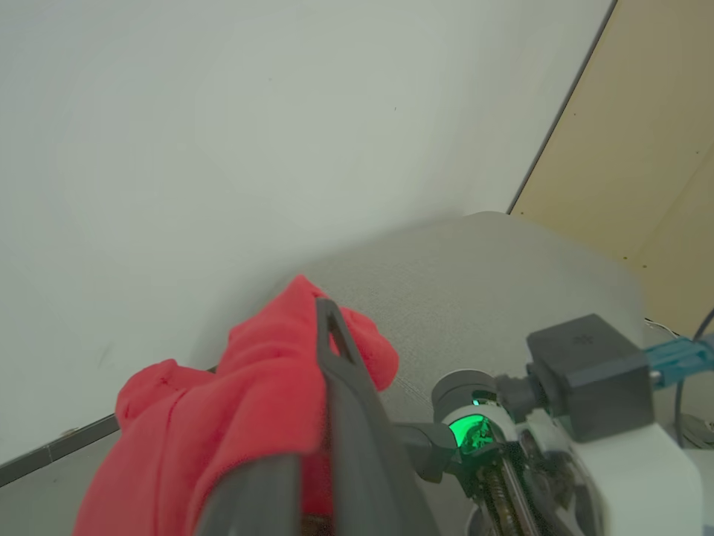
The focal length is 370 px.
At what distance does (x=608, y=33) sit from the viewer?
4.393ft

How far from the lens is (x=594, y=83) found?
1.42 meters

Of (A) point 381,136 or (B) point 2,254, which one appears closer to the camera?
(B) point 2,254

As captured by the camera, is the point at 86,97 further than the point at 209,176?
No

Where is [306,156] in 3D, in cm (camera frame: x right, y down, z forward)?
(-8.8, -19.7, 63.6)

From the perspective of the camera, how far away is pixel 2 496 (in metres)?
0.46

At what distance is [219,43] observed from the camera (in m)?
0.42

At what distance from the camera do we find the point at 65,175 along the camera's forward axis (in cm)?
35.4

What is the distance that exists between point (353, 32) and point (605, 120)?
1.30 meters

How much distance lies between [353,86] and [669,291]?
156.5 cm

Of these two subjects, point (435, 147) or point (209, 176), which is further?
point (435, 147)

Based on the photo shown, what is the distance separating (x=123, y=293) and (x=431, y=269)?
1.695 ft

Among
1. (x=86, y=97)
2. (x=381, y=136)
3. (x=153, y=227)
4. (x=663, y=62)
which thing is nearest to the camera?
(x=86, y=97)

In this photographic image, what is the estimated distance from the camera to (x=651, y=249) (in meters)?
1.51

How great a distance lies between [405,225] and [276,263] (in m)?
0.50

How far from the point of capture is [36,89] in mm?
299

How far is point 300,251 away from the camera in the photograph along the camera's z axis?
771 mm

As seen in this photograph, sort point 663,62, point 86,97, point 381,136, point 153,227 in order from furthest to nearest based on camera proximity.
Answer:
point 663,62
point 381,136
point 153,227
point 86,97

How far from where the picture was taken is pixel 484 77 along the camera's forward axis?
989mm

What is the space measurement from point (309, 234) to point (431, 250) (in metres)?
0.26

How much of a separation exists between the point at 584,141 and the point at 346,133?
122.3 cm

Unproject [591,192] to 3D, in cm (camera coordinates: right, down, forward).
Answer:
(93.8, -30.3, 152.9)

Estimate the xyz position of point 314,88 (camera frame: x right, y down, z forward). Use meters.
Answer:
(-0.068, -0.287, 0.571)
